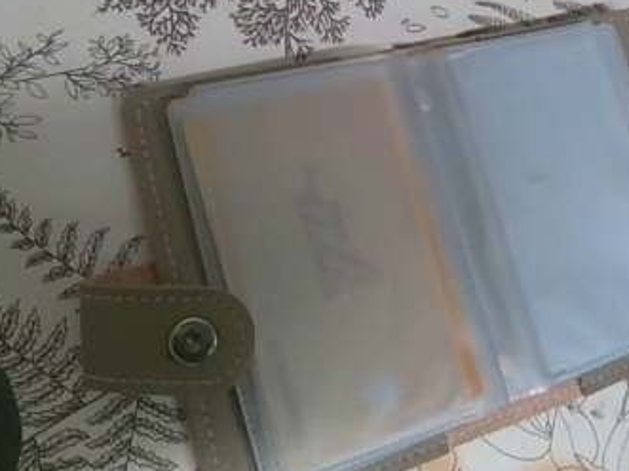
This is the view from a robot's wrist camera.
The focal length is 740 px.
Input: What distance is the open taupe-grey folding card holder at [413, 259] from the camera at in centimeters? No need to be exact.
Output: about 19cm
Input: Say whether the open taupe-grey folding card holder at [413, 259] is left of the gripper.
Output: no
Input: The gripper tips — how far from the orange credit card at [335, 242] in centimeters? No need to be exact.
Output: about 9cm
